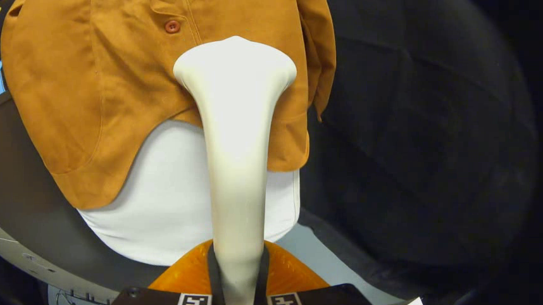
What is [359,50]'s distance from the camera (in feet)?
1.646

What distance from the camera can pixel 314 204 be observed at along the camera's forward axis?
914 millimetres

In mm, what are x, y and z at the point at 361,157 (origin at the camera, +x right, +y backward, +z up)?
(294, -634, -19)

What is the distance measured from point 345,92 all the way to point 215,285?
0.659 meters

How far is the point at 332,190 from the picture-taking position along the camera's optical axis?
789 mm

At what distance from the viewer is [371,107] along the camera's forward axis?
1.791ft

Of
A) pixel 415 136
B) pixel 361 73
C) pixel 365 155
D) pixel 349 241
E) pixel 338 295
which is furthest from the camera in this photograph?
pixel 349 241

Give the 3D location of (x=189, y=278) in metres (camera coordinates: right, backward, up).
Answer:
(-0.038, -0.079, -0.073)

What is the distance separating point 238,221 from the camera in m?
0.105

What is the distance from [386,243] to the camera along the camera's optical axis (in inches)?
23.53

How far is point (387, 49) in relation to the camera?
0.423 meters

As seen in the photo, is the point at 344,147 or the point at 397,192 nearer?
the point at 397,192

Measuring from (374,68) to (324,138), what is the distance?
35.0 cm

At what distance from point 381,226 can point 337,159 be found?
0.324 meters

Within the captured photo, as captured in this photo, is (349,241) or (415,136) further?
(349,241)

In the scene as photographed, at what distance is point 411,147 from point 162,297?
1.960ft

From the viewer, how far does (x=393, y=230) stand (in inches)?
22.18

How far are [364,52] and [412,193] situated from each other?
47.3 centimetres

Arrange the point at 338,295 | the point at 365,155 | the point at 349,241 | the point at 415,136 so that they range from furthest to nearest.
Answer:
the point at 349,241 > the point at 365,155 > the point at 415,136 > the point at 338,295

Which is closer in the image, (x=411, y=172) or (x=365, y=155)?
(x=411, y=172)

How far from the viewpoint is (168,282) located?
7.2 centimetres

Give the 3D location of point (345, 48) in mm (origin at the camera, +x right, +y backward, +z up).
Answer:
(243, -535, 363)

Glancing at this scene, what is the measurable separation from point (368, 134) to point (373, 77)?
0.642 ft
